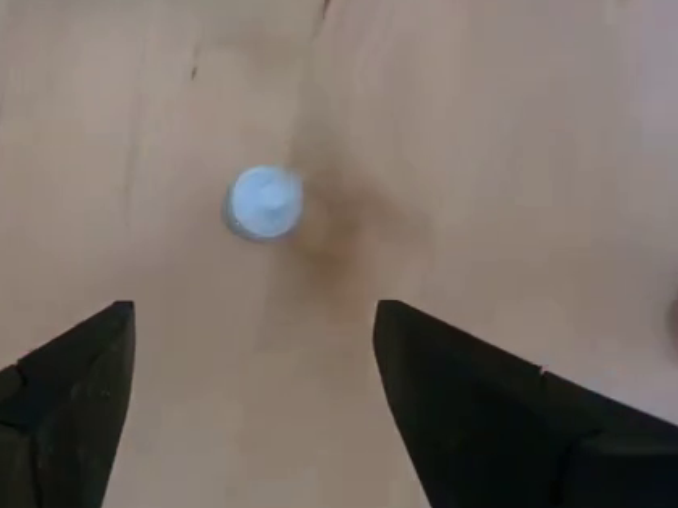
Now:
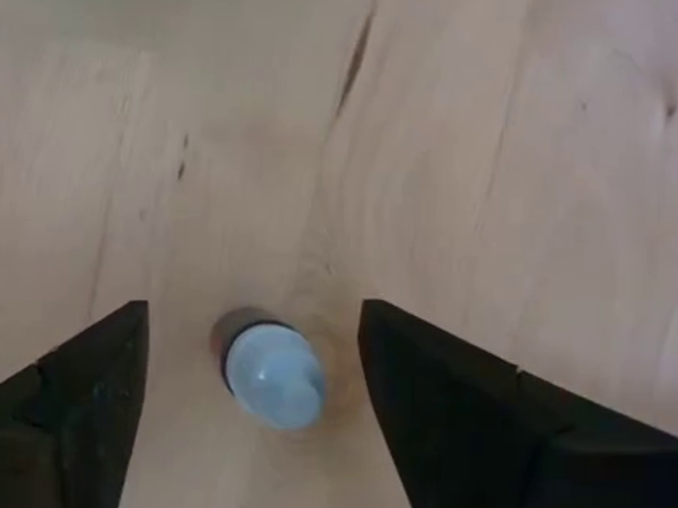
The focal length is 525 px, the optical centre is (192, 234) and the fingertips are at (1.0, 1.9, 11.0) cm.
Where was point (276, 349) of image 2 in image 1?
[270, 181]
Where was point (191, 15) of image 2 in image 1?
out of view
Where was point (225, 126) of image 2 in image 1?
[225, 37]
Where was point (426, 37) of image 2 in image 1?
out of view
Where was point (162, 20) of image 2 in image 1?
out of view
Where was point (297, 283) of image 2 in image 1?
[291, 159]
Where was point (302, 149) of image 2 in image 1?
[291, 51]
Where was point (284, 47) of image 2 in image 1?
out of view
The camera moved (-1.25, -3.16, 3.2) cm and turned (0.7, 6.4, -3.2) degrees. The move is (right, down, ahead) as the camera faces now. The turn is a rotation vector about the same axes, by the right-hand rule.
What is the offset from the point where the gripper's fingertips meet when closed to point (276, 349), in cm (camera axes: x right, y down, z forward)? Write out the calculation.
In image 1: (270, 181)
Lens distortion: small
With the camera's turn undone = (270, 181) rotated by (-0.7, -6.4, 3.2) degrees = (213, 191)
Disparity in y = 191 − 349 = -158 px
Pixels from centre = 191 − 234 = -43 px
Depth = (focal length × move down − pixels from centre × move ahead) / disparity = (525 × (-3.16) − (-43) × 3.2) / (-158) = (-1659 − (-137.6)) / (-158) = -1521.4 / (-158) = 9.6 cm
Right of the camera = (x − centre x) × depth / focal length = (276 − 192) × 9.6 / 525 = 1.5 cm
Down from the camera = (y − centre y) × depth / focal length = (349 − 234) × 9.6 / 525 = 2.1 cm
Offset = (right, down, depth) − fingertips = (1.5, 2.1, 9.6) − (1.0, 1.9, 11.0) = (0.5, 0.2, -1.4) cm
Would closing now pinch that exact spot? yes
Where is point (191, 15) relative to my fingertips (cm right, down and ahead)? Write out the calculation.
In image 1: out of view, so can't triangulate
Estimated depth ≈ 12.9 cm
Right of the camera = (x − centre x) × depth / focal length = (191 − 192) × 12.9 / 525 = 0.0 cm
Down from the camera = (y − centre y) × depth / focal length = (15 − 234) × 12.9 / 525 = -5.4 cm
Offset = (right, down, depth) − fingertips = (0.0, -5.4, 12.9) − (1.0, 1.9, 11.0) = (-1.0, -7.3, 1.9) cm
Would closing now pinch that exact spot? no
